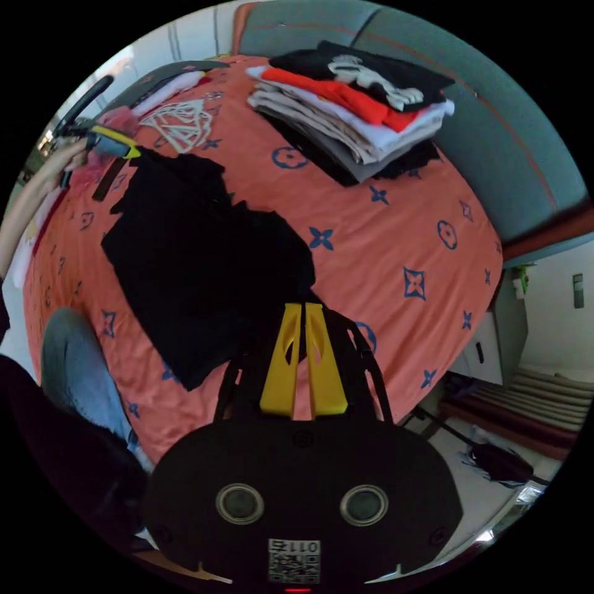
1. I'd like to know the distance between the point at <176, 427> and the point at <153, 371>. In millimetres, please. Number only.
117
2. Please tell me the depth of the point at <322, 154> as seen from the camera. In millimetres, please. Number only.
277
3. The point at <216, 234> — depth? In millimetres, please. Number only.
249
